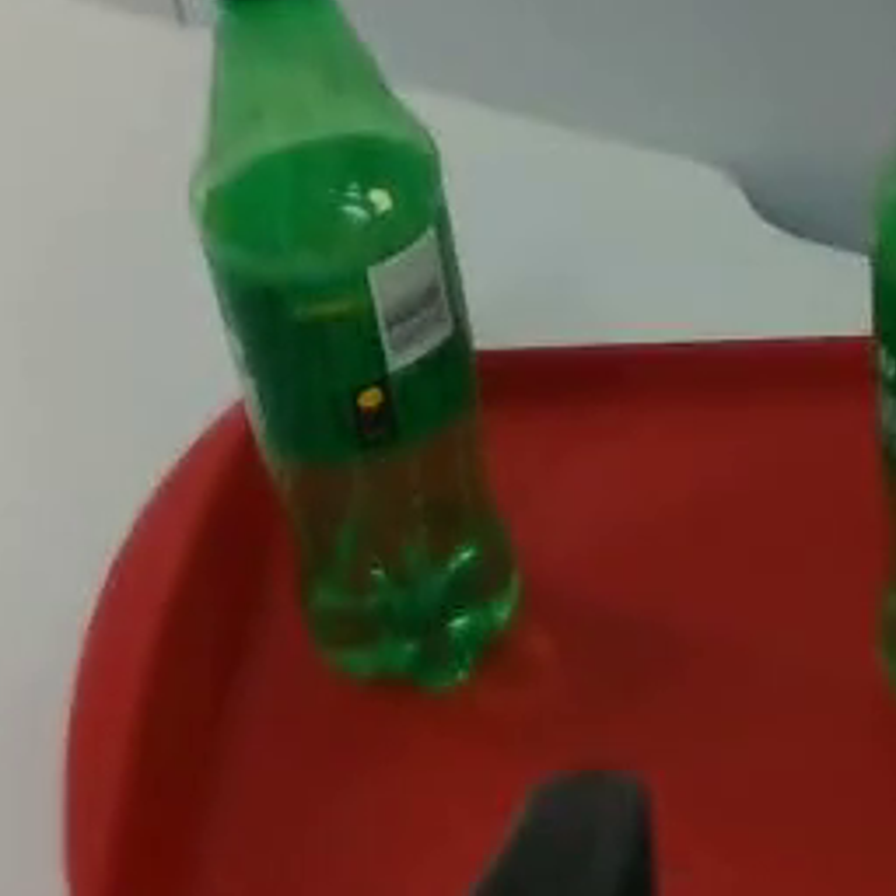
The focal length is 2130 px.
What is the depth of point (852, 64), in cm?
75.8
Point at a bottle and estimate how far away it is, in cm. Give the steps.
Position in the image: (316, 194)
Edge pixels: (223, 305), (453, 262)
Apparent size = √((453 - 223)² + (305 - 262)²) = 234 px
True size ≈ 5.8 cm
Depth = focal length · true size / apparent size = 2130 · 5.8 / 234 = 52.8 cm
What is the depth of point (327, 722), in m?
0.61
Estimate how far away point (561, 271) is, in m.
0.78
